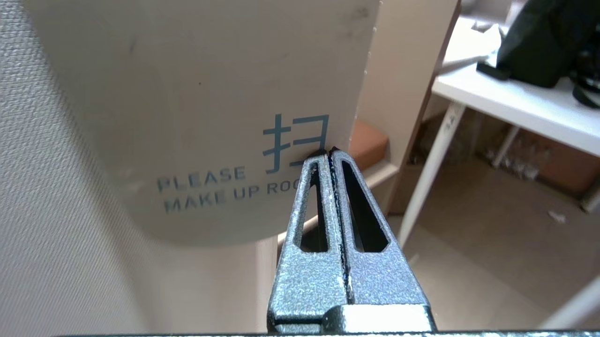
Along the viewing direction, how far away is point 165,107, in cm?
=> It's 12.9 cm away.
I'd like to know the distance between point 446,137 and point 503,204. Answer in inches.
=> That's roughly 40.1 in.
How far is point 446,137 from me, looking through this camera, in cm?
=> Looks like 79.7 cm.
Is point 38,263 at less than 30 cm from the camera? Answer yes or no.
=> yes
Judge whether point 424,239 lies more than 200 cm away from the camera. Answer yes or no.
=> no
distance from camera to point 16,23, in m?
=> The camera is 0.111 m from point 16,23.
